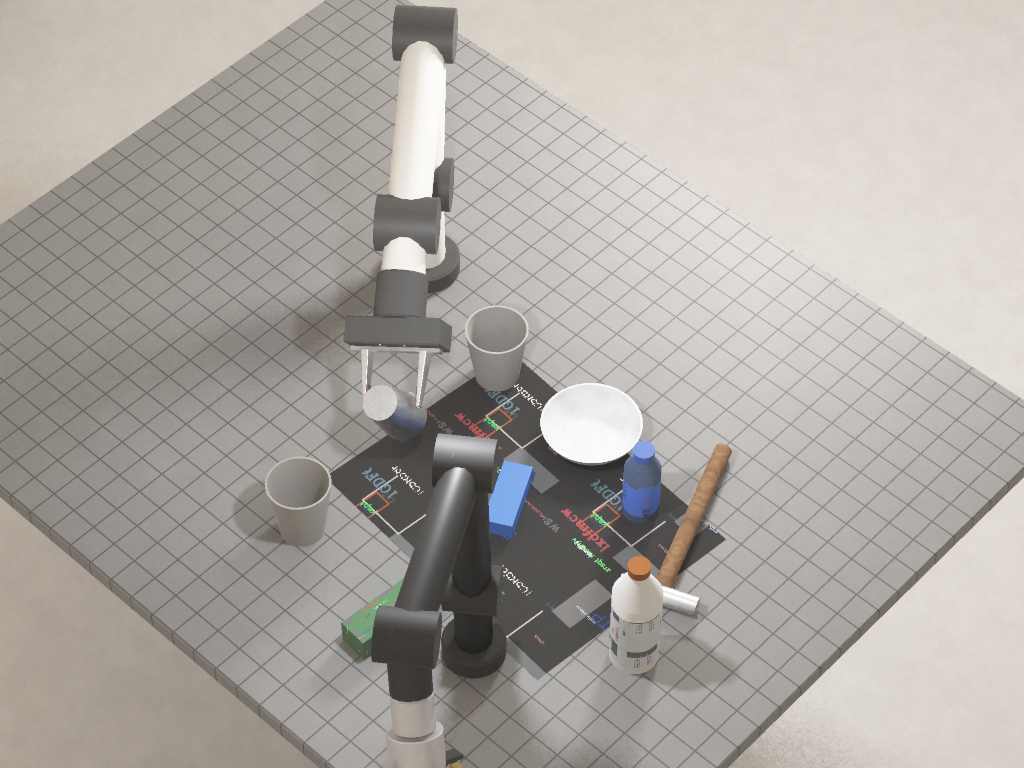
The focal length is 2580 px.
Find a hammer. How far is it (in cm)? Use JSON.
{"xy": [689, 533], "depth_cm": 354.0}
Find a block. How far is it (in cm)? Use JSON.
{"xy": [509, 497], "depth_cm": 357.6}
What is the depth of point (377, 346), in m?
3.516
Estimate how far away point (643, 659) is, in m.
3.399
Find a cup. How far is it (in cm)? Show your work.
Position in the image: (496, 346)
Edge pixels: (497, 305), (497, 390)
Apparent size = 390 − 305 = 85 px
Real size ≈ 12.2 cm
Distance = focal length × real size / apparent size = 2580 × 12.2 / 85 = 370.3 cm
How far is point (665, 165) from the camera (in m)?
5.067
